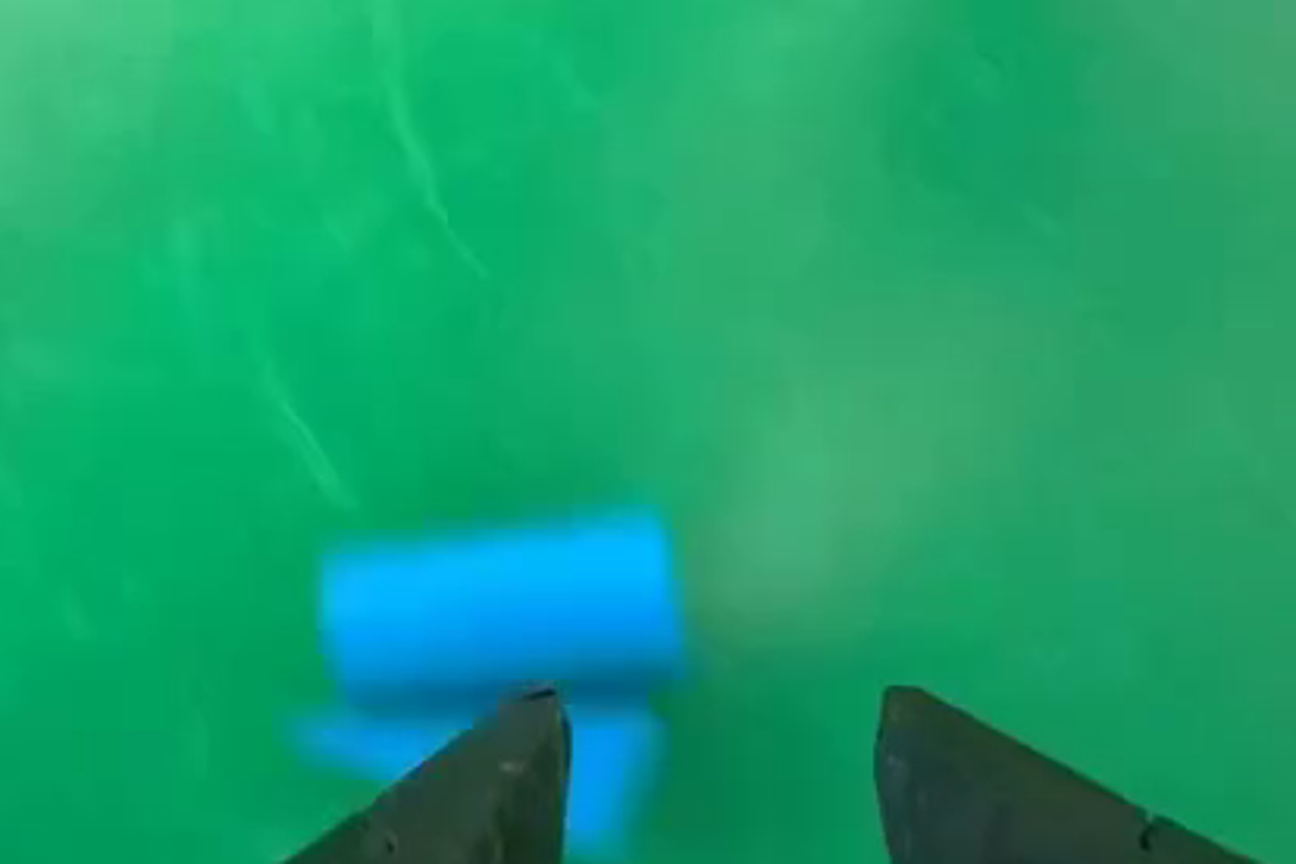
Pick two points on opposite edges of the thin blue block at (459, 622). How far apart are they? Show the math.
Actual size ≈ 7.2 cm
Opposite edges: (322, 640), (676, 594)
Size in pixels = sqrt((676 - 322)^2 + (640 - 594)^2) = 357 px
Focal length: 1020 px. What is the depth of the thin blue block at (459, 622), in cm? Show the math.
Distance = focal length * actual size / size in pixels = 1020 * 7.2 / 357 = 20.6 cm
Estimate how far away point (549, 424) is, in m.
0.211
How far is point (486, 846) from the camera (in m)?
0.070
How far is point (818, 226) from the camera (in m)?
0.213
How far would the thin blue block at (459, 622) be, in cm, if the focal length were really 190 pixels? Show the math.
Distance = focal length * actual size / size in pixels = 190 * 7.2 / 357 = 3.8 cm
